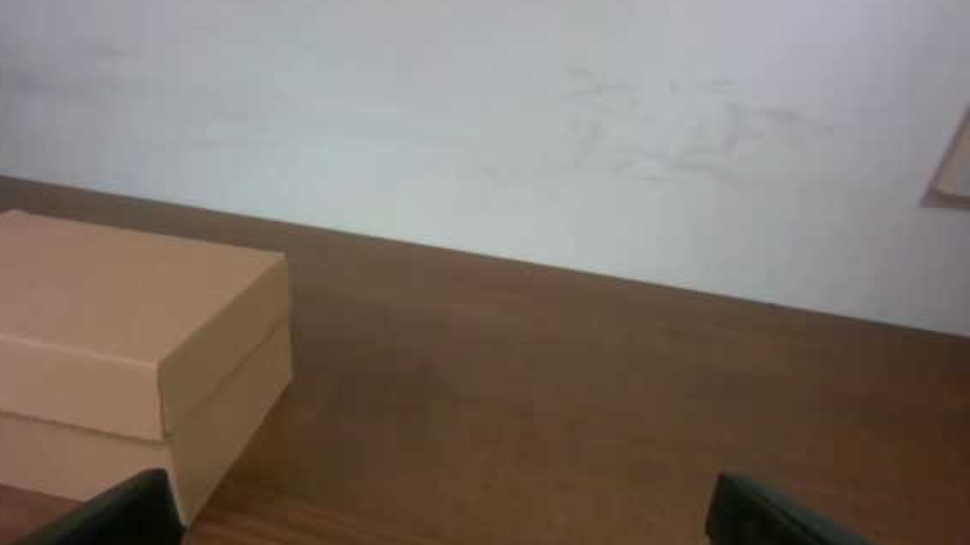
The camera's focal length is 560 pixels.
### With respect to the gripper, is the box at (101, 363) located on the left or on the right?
left

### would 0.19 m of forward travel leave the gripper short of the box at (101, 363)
no

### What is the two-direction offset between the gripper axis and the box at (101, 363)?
left 0.150 m, down 0.055 m

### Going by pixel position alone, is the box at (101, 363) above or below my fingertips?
above

